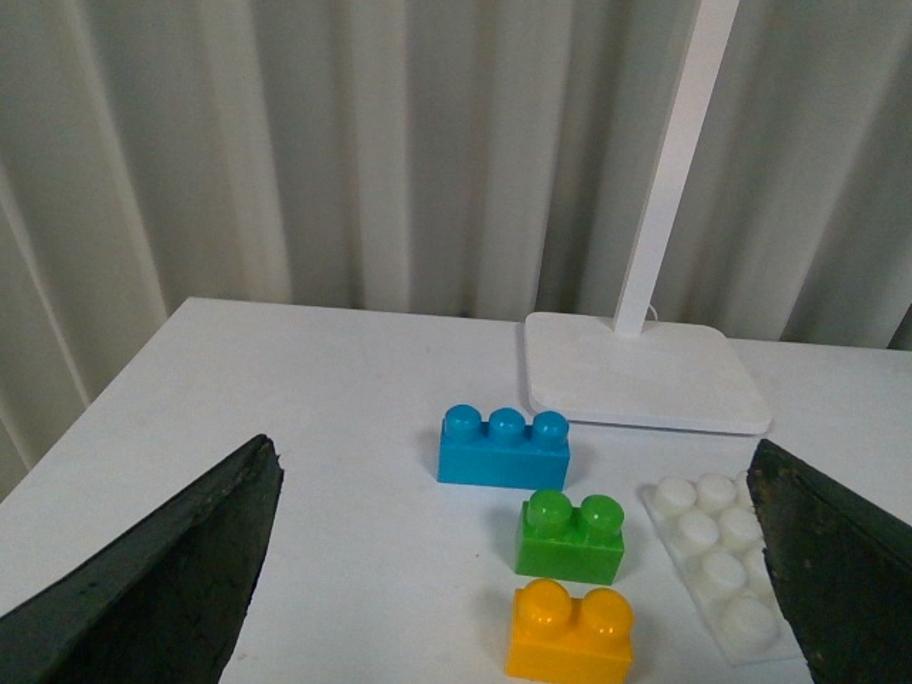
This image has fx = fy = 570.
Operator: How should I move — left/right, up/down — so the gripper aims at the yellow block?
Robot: Centering the claw on the yellow block means moving it 5.2 centimetres to the right and 21.1 centimetres down.
